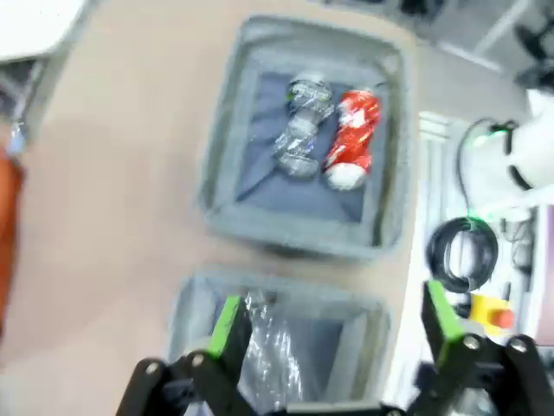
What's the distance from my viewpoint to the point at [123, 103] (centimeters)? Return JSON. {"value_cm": 40.8}
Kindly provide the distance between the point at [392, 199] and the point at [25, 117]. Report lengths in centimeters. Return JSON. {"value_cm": 58.6}
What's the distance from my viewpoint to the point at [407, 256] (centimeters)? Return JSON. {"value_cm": 39.7}
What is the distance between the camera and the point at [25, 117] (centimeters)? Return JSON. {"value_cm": 39.8}
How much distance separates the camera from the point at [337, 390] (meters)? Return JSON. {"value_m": 0.358}
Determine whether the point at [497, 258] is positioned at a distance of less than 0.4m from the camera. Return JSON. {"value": false}
